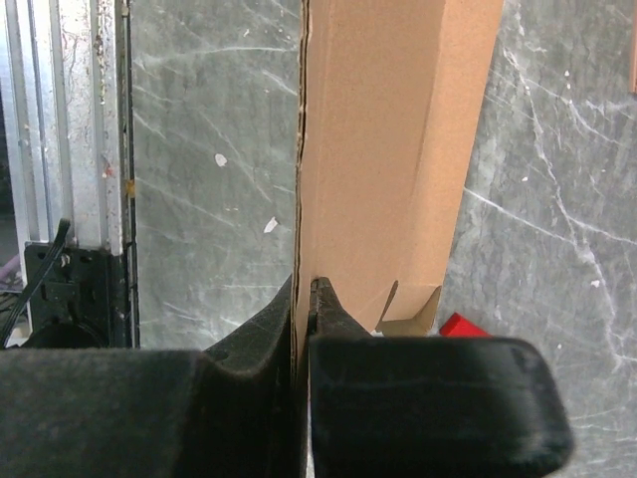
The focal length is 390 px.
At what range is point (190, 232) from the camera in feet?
1.151

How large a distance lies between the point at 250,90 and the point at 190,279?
178mm

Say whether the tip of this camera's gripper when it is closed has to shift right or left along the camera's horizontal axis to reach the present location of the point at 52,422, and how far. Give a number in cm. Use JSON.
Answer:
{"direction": "left", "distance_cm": 1.8}

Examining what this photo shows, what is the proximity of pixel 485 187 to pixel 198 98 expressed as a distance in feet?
0.859

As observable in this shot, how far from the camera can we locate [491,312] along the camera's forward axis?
1.299ft

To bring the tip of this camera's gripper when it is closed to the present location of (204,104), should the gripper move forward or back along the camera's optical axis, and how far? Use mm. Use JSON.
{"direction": "forward", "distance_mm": 171}

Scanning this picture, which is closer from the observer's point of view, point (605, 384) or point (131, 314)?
point (131, 314)

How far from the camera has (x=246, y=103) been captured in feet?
1.057

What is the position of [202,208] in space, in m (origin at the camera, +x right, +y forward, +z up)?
(-0.109, 0.345, 0.024)

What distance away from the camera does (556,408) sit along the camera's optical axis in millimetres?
32

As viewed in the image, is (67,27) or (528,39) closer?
(67,27)

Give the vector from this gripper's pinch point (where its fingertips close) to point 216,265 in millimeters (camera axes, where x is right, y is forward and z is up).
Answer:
(-98, 212, -10)

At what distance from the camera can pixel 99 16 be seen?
29.6 cm

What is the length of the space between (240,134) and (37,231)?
0.652 ft

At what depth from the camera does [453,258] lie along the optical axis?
374 mm

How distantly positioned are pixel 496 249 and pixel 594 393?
22.4 centimetres

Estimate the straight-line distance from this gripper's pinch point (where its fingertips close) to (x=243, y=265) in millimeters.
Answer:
226

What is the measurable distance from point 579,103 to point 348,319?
1.155 ft

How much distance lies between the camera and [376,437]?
30 millimetres

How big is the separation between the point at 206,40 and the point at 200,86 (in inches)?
1.37

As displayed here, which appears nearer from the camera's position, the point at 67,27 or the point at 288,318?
the point at 288,318

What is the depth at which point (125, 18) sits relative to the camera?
0.299 meters

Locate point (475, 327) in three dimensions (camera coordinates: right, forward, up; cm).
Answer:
(14.9, 38.9, -9.1)

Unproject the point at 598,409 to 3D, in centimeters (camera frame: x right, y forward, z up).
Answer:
(31.3, 44.4, -19.9)

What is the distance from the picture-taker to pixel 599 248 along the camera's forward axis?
0.383m

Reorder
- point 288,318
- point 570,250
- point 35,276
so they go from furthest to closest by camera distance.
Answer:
1. point 570,250
2. point 35,276
3. point 288,318

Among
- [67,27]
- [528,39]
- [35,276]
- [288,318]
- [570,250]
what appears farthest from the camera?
[570,250]
